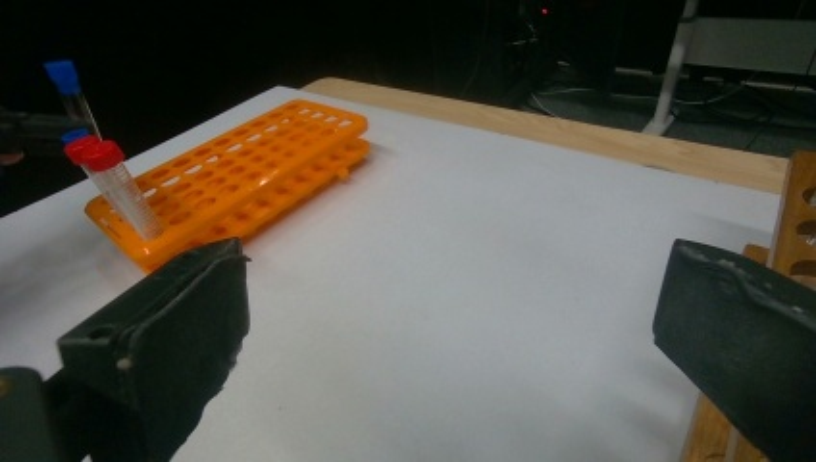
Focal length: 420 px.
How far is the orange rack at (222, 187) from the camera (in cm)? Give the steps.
Physical size ~ 23.7 cm
Edges: (117, 244), (365, 122)
Size in pixels = sqrt((365 - 117)**2 + (244 - 122)**2) = 276 px
Depth = focal length * physical size / size in pixels = 420 * 23.7 / 276 = 36.1 cm
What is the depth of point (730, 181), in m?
0.376
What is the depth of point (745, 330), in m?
0.066
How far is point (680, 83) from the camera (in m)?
1.767
